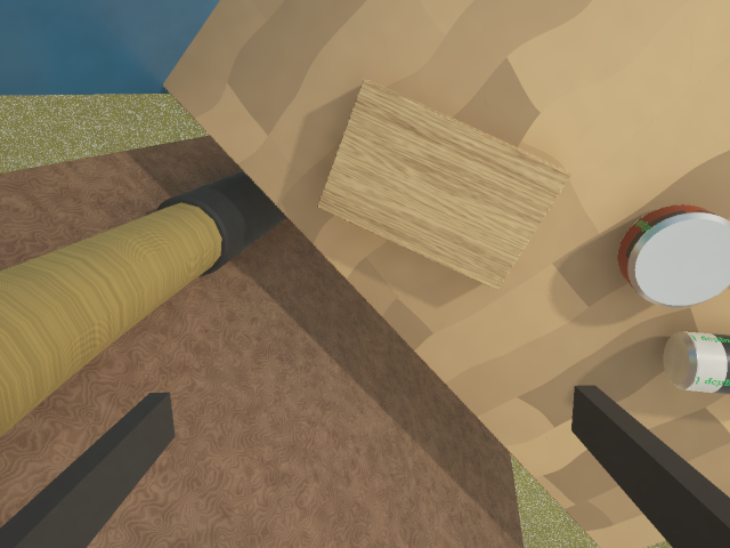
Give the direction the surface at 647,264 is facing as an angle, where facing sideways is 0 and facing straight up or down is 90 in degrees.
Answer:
Roughly 90°
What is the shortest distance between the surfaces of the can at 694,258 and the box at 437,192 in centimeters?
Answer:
Roughly 7.7 cm
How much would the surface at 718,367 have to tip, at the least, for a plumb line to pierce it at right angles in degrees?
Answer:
Roughly 25°
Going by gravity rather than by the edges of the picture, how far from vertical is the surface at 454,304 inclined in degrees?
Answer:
Roughly 90°
